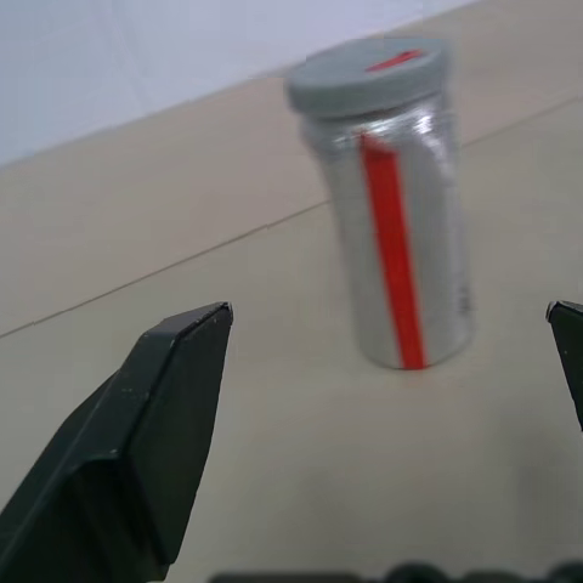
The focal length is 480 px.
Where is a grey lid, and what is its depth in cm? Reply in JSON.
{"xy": [364, 75], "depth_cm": 15.5}
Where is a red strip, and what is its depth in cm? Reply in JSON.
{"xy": [381, 163], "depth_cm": 16.3}
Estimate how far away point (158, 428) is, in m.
0.06
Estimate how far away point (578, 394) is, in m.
0.09
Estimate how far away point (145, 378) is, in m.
0.07
